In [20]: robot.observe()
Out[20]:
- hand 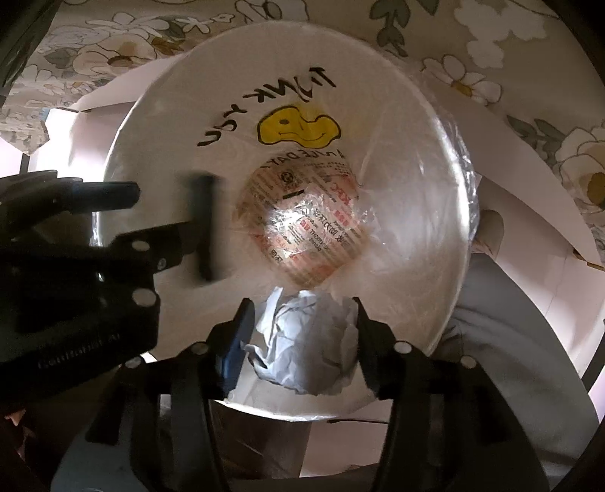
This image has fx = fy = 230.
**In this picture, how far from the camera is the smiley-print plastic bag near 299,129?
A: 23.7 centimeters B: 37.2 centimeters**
A

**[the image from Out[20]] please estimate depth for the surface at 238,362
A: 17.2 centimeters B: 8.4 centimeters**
B

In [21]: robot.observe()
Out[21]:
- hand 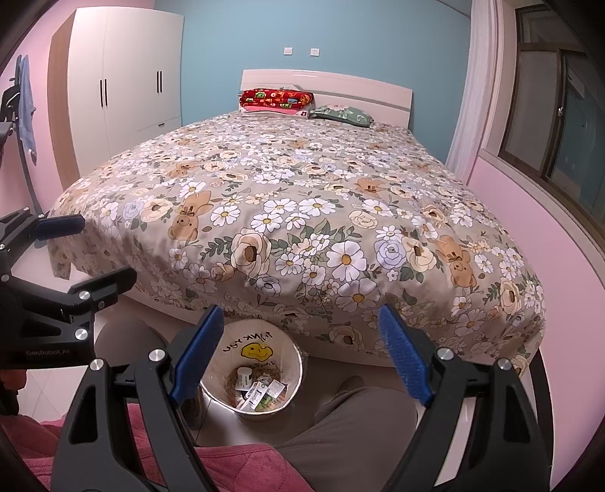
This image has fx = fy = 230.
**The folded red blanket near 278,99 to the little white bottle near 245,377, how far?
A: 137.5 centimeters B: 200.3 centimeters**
B

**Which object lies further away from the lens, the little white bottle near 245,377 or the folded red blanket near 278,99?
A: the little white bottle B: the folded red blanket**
B

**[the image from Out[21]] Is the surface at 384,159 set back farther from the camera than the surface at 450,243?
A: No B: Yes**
B

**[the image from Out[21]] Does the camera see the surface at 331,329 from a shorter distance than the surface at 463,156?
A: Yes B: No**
A

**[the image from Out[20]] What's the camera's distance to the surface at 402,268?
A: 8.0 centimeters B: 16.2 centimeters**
B

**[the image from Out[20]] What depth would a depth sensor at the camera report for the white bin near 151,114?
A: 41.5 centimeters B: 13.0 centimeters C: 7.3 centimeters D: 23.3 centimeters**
B

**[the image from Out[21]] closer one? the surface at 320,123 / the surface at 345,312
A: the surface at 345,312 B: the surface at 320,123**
A

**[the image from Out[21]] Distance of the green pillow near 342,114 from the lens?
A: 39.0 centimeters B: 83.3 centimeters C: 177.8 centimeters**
C

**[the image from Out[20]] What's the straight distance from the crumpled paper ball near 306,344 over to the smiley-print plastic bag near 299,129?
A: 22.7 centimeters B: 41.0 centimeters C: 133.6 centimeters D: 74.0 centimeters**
A

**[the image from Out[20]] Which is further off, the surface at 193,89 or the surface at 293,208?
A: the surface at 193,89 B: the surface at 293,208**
B

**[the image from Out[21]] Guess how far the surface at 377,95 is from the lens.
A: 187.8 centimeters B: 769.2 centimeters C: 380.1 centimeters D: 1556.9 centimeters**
A

